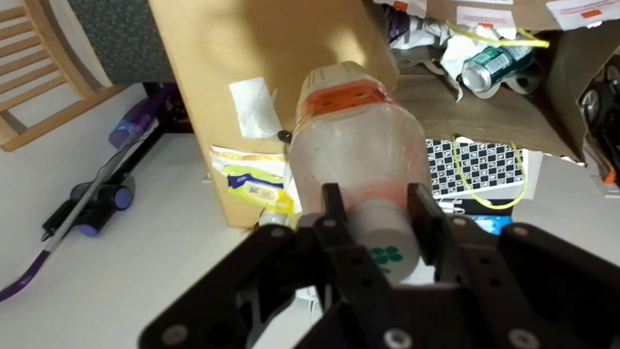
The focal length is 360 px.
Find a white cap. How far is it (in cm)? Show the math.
Pixel: (379, 219)
Endpoints: (361, 202), (415, 267)
Apparent span = √((415 - 361)² + (267 - 202)²) = 85 px
Physical span ≈ 3.5 cm
Depth = focal length · physical span / apparent span = 360 · 3.5 / 85 = 14.8 cm
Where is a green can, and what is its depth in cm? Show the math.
Pixel: (500, 61)
Endpoints: (486, 47), (505, 77)
Apparent span = √((505 - 486)² + (77 - 47)²) = 36 px
Physical span ≈ 5.5 cm
Depth = focal length · physical span / apparent span = 360 · 5.5 / 36 = 55.0 cm
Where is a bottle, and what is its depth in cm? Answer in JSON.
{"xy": [358, 144], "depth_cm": 18.1}
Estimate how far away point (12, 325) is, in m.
1.014
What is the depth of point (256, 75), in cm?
88.2
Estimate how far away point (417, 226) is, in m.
0.153
